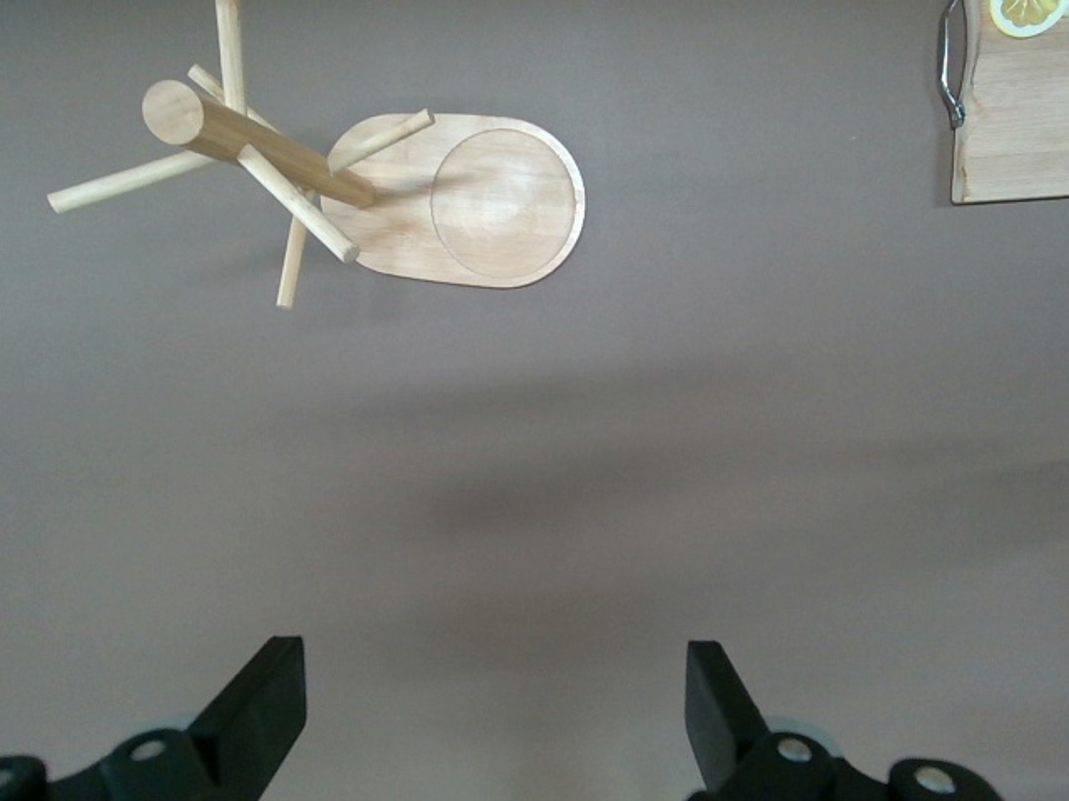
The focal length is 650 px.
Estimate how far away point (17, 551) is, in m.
0.609
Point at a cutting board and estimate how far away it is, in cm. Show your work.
Location: (1011, 141)
Edges: (1010, 37), (1010, 199)
Size in the image = 199 - 37 = 162 px
Real size ≈ 12.2 cm
Distance from the camera = focal length × real size / size in the image = 650 × 12.2 / 162 = 49.0 cm
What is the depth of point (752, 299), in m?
0.563
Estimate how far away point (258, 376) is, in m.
0.576
